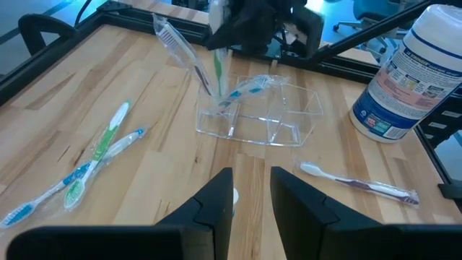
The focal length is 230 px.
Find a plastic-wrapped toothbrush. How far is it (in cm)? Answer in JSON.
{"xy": [23, 211], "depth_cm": 24.5}
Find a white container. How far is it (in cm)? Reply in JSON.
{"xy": [417, 79], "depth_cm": 34.3}
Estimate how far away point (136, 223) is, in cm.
27.0
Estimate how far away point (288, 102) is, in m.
0.469
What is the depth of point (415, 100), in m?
0.360
